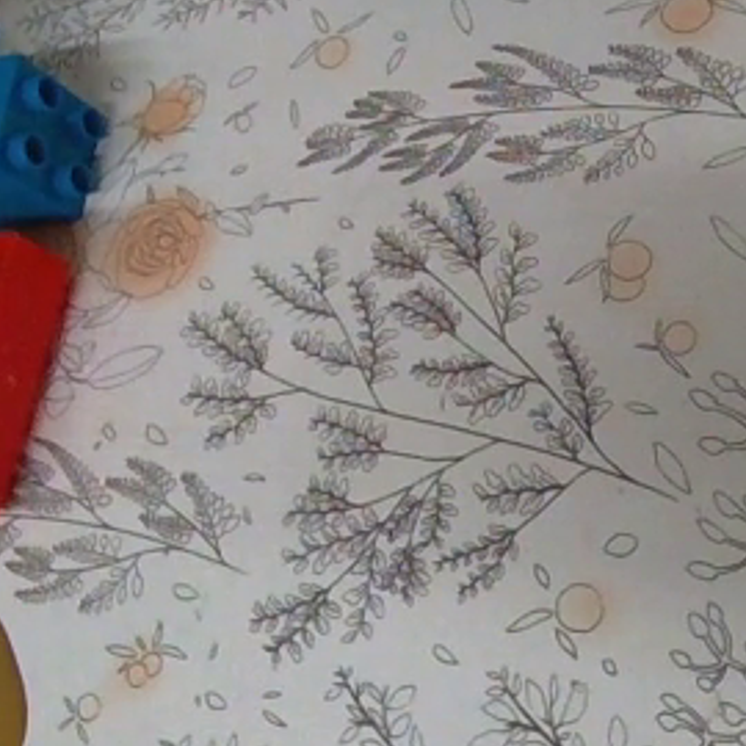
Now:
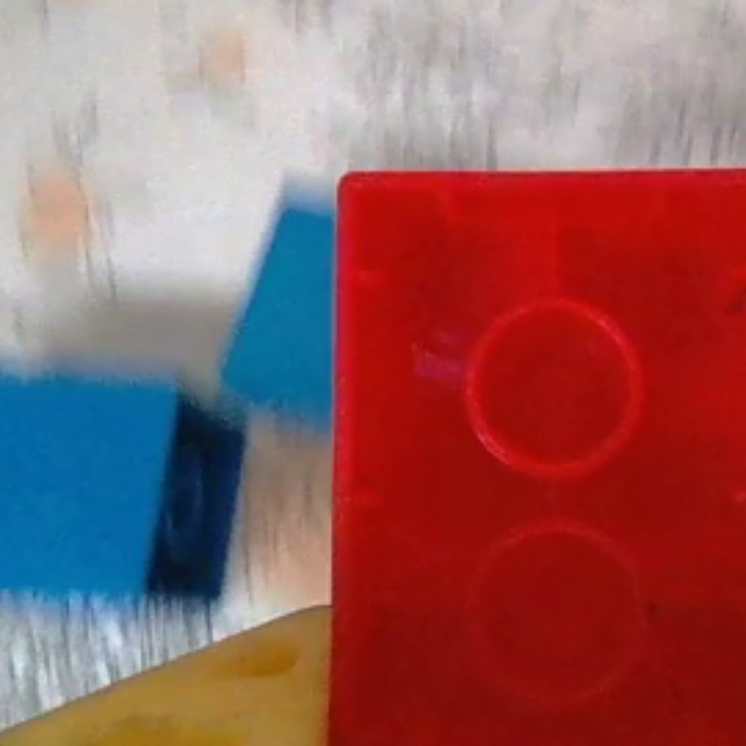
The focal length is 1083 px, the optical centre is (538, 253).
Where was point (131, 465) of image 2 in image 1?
out of view
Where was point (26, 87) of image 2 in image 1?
out of view
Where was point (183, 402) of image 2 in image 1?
out of view
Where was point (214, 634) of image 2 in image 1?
out of view
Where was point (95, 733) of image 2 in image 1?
on the gripper
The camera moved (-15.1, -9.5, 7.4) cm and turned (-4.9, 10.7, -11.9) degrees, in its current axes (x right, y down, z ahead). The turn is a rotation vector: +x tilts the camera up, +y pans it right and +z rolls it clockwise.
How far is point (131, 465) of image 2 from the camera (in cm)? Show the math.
Match in image 1: out of view, so can't triangulate
Estimated depth ≈ 14.7 cm
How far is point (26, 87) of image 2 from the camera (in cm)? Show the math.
Match in image 1: out of view, so can't triangulate
Estimated depth ≈ 20.5 cm
